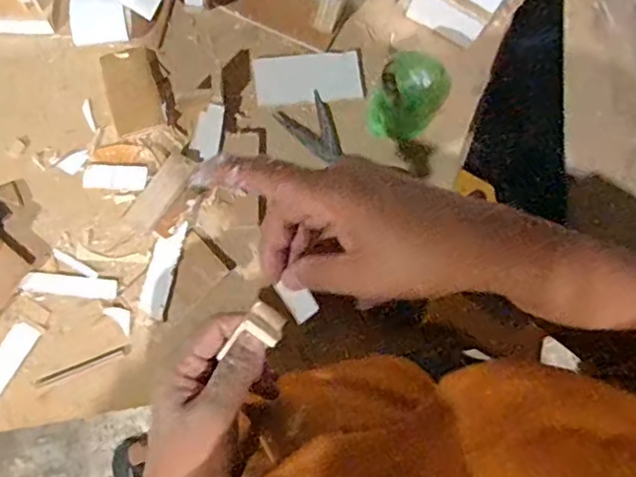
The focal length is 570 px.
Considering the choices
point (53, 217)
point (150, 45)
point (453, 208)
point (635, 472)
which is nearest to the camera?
point (635, 472)

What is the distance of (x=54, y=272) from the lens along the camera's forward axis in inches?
18.49

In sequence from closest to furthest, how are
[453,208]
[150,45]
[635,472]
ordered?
[635,472] < [453,208] < [150,45]

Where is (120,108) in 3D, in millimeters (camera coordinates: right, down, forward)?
(-187, -123, 506)

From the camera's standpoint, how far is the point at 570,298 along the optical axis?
12.02 inches

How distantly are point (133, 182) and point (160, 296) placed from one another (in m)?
0.11

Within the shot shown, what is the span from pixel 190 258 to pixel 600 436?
31.9 centimetres

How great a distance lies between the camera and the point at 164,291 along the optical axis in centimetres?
47.3

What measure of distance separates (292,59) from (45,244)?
28.9 cm

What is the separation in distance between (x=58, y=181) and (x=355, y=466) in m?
0.36

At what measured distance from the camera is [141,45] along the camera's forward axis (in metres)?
0.53

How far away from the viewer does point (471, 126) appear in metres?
0.55

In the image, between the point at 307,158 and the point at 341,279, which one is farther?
the point at 307,158

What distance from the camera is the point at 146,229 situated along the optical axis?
47.0 centimetres

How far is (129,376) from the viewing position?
45.9 cm

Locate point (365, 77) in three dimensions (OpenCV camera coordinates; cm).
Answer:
(4.3, -15.6, 55.1)

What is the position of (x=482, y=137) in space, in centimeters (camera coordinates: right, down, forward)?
(14.5, -9.4, 54.5)

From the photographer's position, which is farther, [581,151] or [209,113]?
[581,151]

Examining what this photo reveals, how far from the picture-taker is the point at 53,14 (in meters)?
0.51

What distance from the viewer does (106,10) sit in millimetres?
490

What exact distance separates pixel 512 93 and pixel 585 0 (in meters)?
0.13

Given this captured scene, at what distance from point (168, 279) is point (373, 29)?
31.7 cm

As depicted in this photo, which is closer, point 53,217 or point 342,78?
point 53,217
